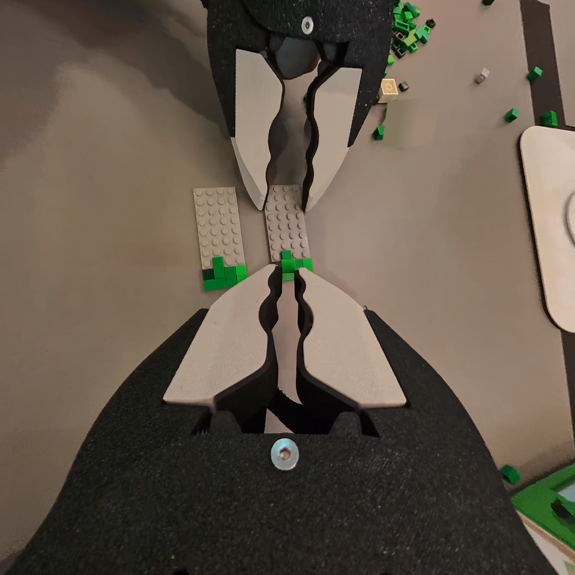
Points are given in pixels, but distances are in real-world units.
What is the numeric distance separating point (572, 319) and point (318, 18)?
343mm

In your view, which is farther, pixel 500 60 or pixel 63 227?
pixel 500 60

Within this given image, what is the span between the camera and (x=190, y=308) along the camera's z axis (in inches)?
7.04

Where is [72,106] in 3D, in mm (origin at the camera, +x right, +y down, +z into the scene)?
(-160, -134, 179)

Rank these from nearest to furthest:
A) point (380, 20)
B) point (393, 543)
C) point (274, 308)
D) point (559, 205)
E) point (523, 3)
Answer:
1. point (393, 543)
2. point (274, 308)
3. point (380, 20)
4. point (559, 205)
5. point (523, 3)

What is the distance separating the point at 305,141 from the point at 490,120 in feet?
0.709

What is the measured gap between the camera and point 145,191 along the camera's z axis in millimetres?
182

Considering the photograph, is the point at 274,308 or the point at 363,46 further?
the point at 363,46

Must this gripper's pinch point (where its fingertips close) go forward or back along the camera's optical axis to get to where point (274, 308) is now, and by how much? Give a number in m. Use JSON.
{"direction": "back", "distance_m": 0.042}

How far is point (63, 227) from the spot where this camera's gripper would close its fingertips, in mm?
162

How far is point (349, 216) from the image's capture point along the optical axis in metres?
0.215

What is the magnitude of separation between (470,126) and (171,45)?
297 mm

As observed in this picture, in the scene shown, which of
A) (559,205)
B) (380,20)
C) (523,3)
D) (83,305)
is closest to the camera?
(380,20)

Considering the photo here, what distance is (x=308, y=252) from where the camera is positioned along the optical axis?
0.201 m

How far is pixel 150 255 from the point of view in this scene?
0.178 metres

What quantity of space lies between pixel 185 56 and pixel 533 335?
409mm

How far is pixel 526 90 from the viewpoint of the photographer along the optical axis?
0.280 m

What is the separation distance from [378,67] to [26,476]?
1.051ft

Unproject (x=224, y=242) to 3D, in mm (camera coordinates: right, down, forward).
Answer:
(-48, -34, 185)

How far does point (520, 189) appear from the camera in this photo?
25.9cm

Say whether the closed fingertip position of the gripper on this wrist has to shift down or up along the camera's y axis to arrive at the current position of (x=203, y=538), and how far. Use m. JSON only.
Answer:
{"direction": "down", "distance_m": 0.050}

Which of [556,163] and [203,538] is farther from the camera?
[556,163]

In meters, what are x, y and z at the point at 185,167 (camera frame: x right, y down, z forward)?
(-0.081, -0.095, 0.191)

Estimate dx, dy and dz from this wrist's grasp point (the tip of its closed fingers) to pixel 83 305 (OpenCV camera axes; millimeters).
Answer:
(-140, 22, 21)

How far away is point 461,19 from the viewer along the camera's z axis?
0.273 metres

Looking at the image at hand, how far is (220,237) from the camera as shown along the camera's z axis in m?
0.187

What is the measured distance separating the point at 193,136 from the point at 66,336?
0.569ft
